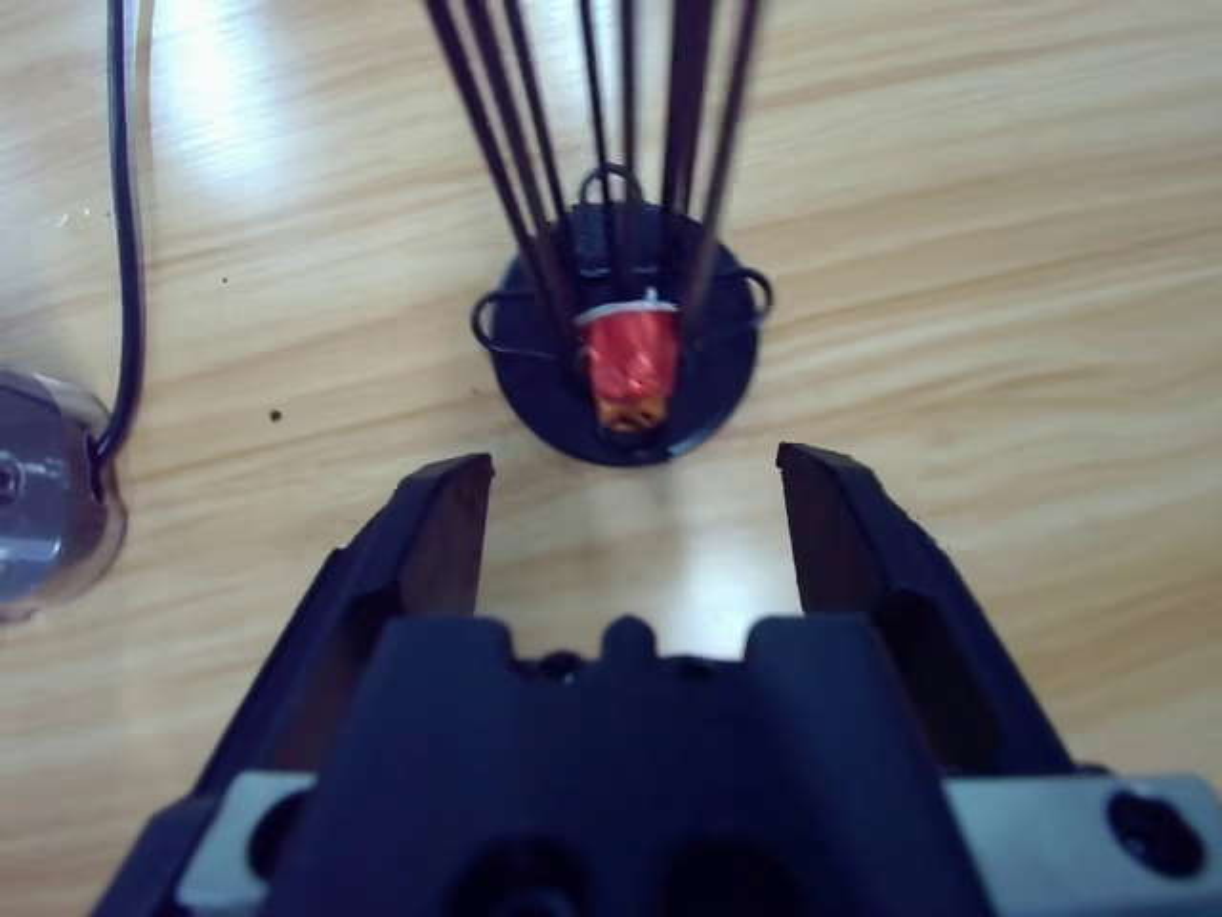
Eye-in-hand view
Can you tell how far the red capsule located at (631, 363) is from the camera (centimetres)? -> 18.1 centimetres
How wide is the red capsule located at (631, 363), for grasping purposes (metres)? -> 0.031 metres
